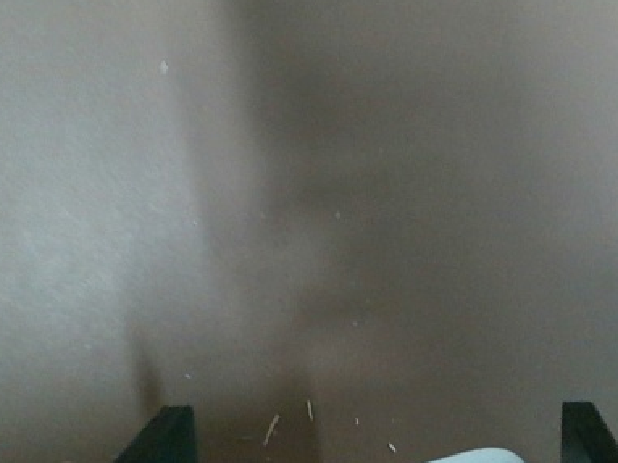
Does the gap between the lens and the surface at (589, 10) exceed 20 centimetres?
=> yes
How much distance separates the camera from the surface at (476, 433), in centimetres? No need to be exact. Say it as you would aloud.
=> thirty-four centimetres
Can you tell how far the surface at (286, 313) is from the camera, in centimetres? No need to be exact. Say it as you would aloud.
=> thirty-two centimetres
